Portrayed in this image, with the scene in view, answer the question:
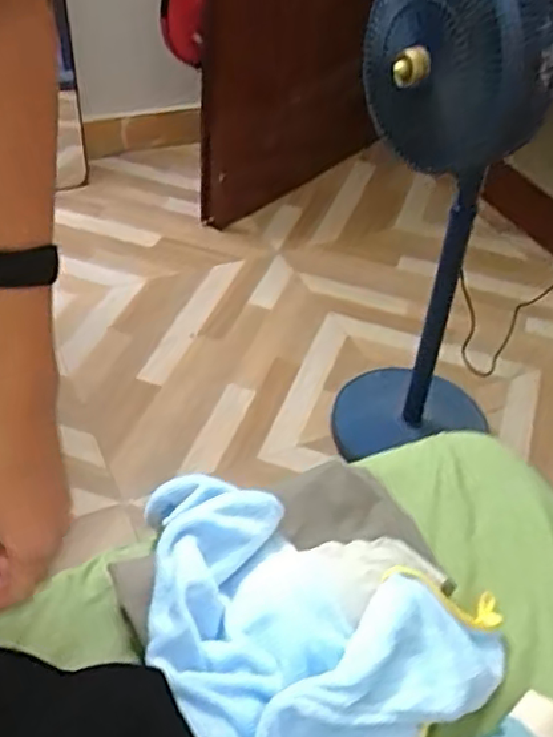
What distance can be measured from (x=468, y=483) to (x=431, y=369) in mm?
576

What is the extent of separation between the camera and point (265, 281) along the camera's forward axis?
5.731ft

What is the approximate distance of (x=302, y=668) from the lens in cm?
57.4

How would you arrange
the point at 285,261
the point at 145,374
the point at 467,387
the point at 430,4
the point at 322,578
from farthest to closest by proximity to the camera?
the point at 285,261 > the point at 145,374 > the point at 467,387 > the point at 430,4 > the point at 322,578

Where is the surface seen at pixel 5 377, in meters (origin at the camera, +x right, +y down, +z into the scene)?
(-0.167, 0.005, 0.482)

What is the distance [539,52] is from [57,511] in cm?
69.7

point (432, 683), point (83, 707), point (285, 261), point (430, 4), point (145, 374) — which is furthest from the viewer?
point (285, 261)

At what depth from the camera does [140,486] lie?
1366 millimetres

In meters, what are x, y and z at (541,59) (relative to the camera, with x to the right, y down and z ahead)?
(0.287, -0.334, 0.860)

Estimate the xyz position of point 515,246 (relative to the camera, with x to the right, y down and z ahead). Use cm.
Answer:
(48.9, -24.9, 162.0)

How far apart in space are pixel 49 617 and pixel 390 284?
1171 mm

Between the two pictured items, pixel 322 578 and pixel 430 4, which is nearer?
pixel 322 578

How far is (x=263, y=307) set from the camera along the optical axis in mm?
1695

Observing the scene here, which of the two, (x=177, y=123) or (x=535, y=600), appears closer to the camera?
(x=535, y=600)

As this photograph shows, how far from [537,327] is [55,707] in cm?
112.3

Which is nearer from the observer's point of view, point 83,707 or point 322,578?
point 83,707

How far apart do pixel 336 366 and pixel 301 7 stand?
777mm

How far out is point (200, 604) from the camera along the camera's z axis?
1.914 ft

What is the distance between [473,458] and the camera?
0.76 m

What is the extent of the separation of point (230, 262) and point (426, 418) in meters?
0.67

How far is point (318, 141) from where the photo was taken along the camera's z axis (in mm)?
1962

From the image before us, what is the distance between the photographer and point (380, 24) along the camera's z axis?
3.152 feet

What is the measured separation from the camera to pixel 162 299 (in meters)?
1.69
